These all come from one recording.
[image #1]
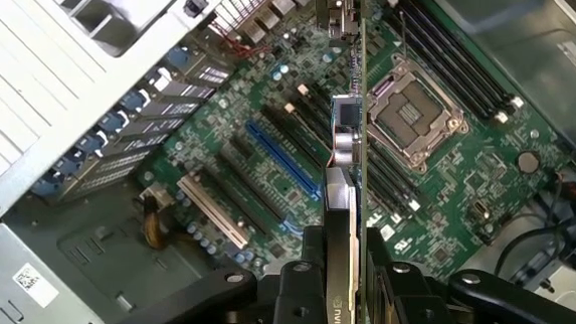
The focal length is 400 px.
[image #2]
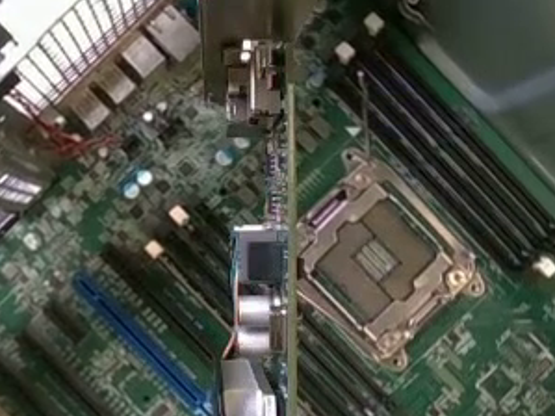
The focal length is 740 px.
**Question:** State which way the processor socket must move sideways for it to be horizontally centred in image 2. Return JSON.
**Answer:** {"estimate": "left"}

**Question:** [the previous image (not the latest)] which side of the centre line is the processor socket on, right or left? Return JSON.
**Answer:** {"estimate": "right"}

